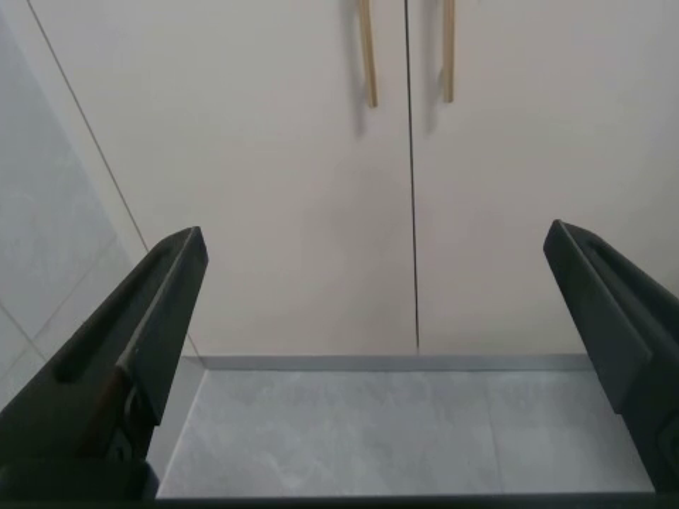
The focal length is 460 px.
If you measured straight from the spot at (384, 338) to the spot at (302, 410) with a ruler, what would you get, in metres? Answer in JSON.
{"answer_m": 0.223}
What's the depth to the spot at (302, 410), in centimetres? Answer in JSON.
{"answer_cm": 87.0}
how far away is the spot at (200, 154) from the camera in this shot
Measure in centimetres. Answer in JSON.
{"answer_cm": 59.5}
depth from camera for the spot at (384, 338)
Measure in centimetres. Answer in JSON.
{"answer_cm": 80.0}
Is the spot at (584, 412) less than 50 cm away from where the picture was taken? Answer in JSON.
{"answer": false}
